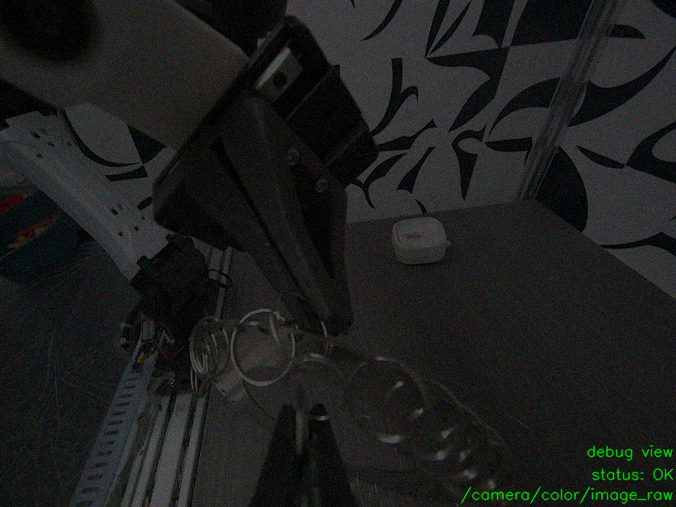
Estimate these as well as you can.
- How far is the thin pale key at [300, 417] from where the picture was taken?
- approx. 8.1 centimeters
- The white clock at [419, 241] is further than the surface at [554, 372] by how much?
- approx. 14.5 centimeters
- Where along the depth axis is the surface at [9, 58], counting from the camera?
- approx. 5.9 centimeters
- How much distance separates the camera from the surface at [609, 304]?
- approx. 49.6 centimeters
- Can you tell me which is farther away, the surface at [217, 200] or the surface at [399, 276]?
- the surface at [399, 276]
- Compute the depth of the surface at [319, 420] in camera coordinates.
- approx. 8.3 centimeters
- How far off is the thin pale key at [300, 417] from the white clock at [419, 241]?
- approx. 49.9 centimeters
